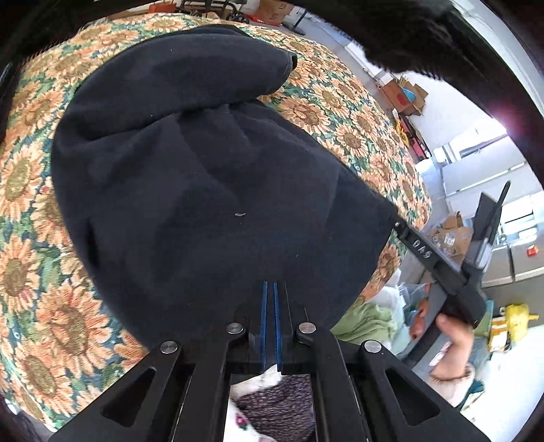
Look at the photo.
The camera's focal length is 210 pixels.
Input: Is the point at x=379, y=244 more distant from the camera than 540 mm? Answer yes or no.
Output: no
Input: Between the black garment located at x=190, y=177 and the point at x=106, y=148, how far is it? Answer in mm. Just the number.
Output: 79
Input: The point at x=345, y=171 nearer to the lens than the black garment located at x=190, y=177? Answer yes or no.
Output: no
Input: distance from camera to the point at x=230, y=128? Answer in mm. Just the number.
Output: 176
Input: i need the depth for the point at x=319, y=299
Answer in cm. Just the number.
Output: 18.0
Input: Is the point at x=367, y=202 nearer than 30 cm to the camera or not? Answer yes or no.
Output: yes
